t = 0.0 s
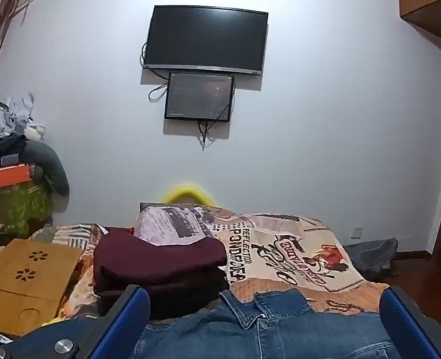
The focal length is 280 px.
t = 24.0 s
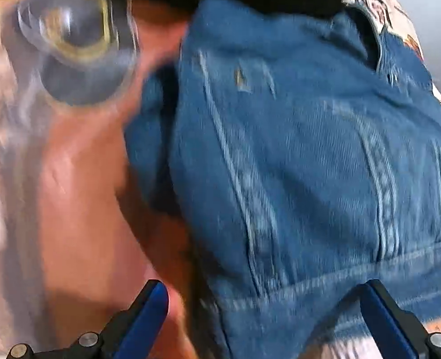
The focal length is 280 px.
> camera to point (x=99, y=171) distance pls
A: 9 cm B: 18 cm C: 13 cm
B
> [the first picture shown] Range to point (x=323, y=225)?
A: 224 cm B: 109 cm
B
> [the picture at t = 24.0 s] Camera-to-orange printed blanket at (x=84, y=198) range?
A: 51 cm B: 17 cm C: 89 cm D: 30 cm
B
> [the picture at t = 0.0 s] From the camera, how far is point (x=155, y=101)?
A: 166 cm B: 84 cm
A
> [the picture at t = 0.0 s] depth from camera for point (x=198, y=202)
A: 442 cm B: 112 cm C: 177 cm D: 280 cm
C
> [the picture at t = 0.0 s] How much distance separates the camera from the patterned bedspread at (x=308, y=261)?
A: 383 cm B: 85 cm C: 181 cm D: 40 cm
B
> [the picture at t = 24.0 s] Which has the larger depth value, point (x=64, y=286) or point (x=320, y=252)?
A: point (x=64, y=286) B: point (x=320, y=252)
A
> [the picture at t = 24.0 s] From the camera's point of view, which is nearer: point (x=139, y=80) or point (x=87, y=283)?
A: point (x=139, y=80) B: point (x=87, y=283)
B
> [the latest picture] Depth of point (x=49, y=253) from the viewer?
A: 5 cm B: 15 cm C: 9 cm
B
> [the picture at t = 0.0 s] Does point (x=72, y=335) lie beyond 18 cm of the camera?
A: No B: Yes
B
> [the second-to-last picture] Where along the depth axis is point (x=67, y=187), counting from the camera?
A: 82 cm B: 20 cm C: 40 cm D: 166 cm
D
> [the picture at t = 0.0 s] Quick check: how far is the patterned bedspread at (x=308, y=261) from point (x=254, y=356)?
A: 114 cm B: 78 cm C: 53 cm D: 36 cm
C
